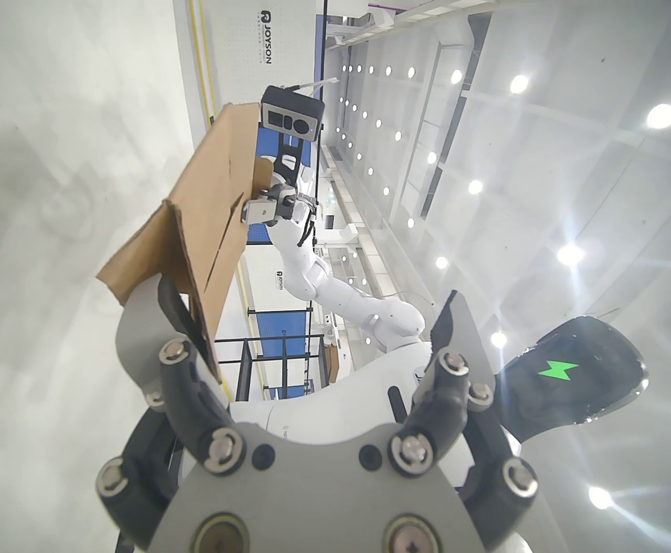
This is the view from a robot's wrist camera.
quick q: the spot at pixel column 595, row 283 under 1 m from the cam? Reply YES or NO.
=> NO
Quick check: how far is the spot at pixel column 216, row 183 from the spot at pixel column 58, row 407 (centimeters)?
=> Around 25.1 cm
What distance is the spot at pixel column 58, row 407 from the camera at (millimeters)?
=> Around 203 mm
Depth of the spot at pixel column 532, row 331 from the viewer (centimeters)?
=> Around 344.4 cm
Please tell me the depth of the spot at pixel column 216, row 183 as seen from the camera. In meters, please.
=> Around 0.141 m
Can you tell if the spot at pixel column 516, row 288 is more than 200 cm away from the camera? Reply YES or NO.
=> YES
